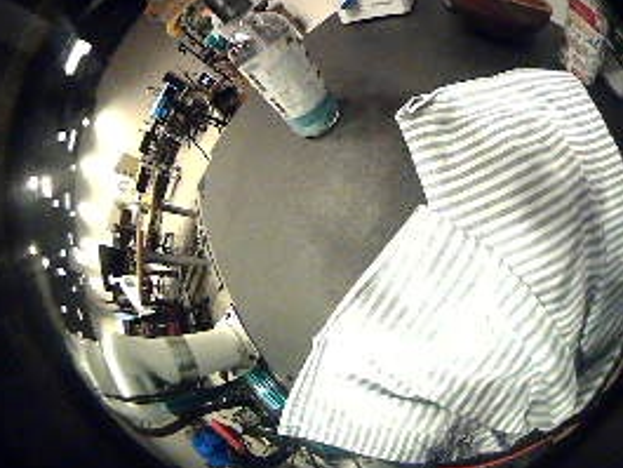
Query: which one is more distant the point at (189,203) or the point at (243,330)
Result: point at (189,203)
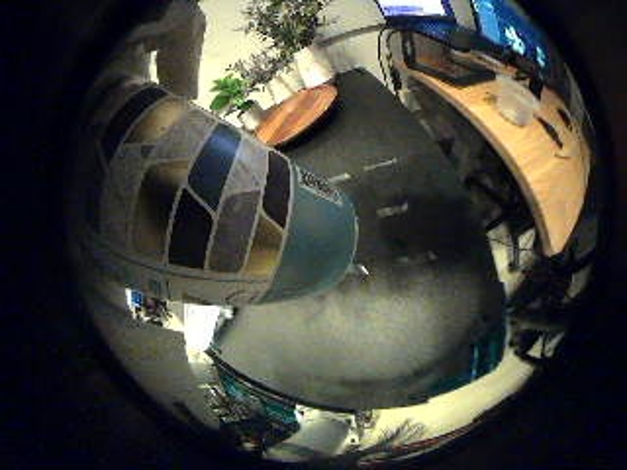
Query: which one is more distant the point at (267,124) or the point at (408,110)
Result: point at (267,124)
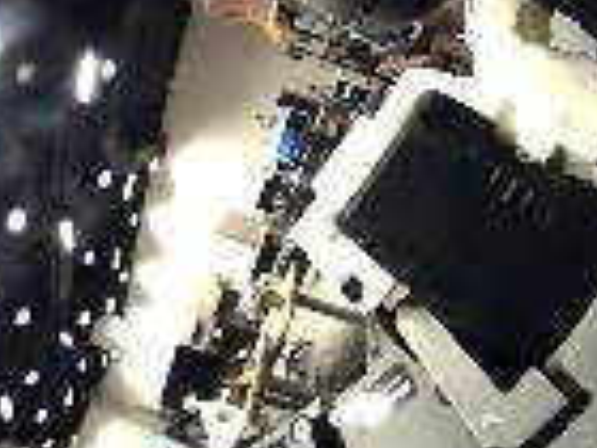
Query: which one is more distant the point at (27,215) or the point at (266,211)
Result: point at (266,211)
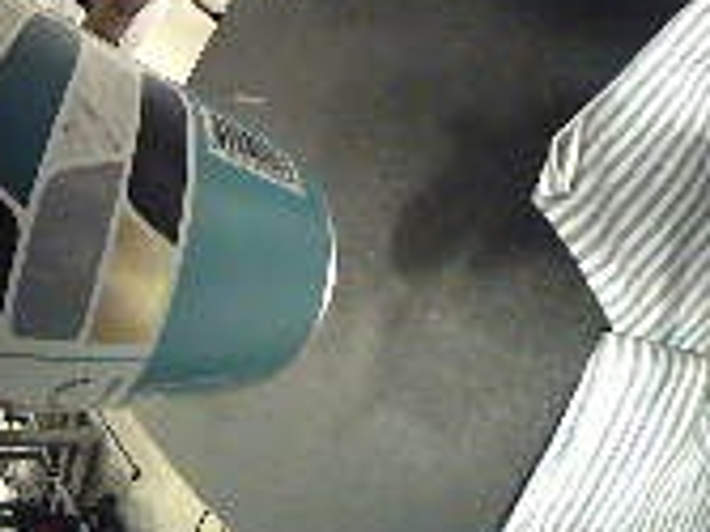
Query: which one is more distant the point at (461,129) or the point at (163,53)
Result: point at (163,53)
